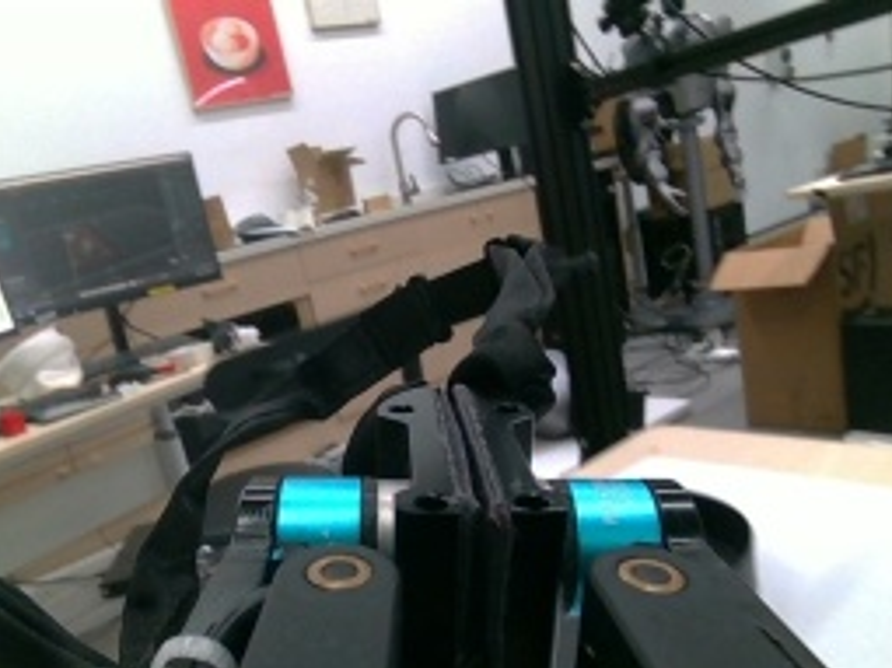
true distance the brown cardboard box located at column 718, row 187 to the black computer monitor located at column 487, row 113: 115.8 cm
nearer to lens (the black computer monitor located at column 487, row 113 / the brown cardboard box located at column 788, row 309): the brown cardboard box
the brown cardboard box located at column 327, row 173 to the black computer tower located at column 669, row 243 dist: 172.5 cm
